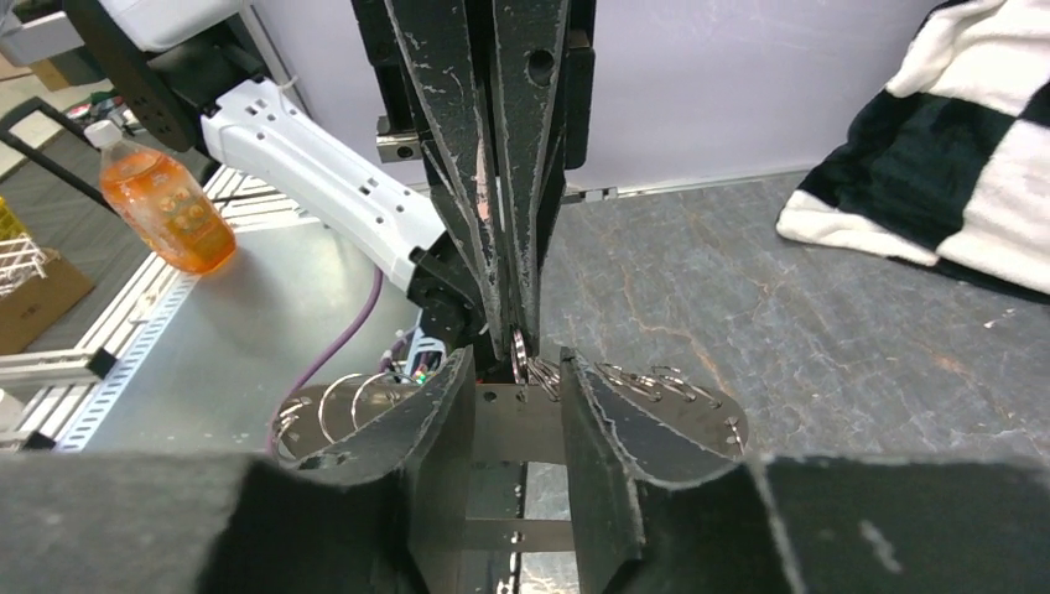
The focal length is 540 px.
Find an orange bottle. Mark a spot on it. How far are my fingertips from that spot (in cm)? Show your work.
Where the fingertips would meet: pixel (516, 359), depth ~ 15.0 cm
Orange bottle: pixel (151, 191), depth ~ 61.7 cm
Ahead = object depth - fingertip depth = 61.7 - 15.0 = 46.7 cm
Right of the fingertips ~ -43.0 cm
Down from the fingertips ~ -14.2 cm
Straight-line distance = sqrt(ahead**2 + right**2 + down**2) = sqrt(46.7**2 + (-43.0)**2 + (-14.2)**2) = 65.1 cm
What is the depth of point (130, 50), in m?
0.352
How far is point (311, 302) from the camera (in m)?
0.627
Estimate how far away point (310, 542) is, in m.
0.041
